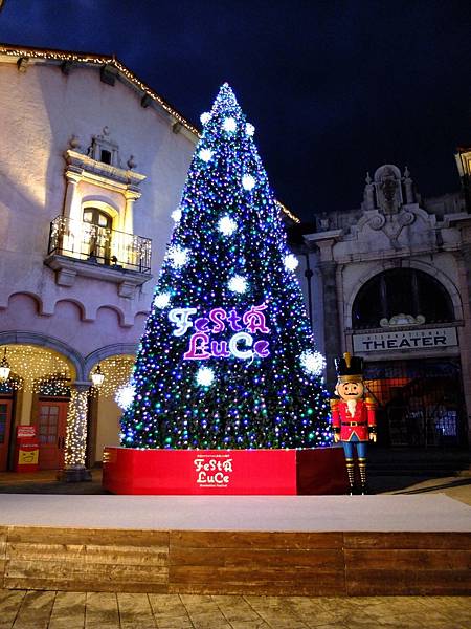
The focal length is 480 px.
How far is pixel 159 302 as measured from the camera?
8344 mm

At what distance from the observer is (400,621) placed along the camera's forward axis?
9.78ft

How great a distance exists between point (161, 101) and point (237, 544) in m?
13.8

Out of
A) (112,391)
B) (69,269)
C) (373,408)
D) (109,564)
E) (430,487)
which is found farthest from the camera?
(112,391)

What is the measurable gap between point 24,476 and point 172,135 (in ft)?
35.4

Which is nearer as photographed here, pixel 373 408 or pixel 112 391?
pixel 373 408

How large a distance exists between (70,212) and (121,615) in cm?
1079

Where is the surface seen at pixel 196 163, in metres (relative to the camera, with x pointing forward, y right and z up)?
(9.11, -0.75, 2.90)

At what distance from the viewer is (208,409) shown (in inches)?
298

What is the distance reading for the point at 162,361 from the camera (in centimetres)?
802

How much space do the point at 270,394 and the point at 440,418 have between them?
1047 cm

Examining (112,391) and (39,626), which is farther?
(112,391)

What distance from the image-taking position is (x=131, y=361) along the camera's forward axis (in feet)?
46.1

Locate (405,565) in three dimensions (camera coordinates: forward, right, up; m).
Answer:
(3.37, 1.20, -1.77)

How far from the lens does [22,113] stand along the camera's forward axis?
1188 cm

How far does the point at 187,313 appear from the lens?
810cm

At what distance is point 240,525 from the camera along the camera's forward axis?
378 cm

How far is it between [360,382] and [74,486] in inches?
255

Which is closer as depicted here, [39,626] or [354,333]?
[39,626]

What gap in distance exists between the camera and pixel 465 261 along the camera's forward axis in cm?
1608

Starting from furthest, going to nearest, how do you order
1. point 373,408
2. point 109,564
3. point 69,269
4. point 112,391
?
point 112,391
point 69,269
point 373,408
point 109,564

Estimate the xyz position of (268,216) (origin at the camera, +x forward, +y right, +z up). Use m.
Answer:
(8.80, 0.61, 1.81)

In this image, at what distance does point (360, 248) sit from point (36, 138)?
1115 cm
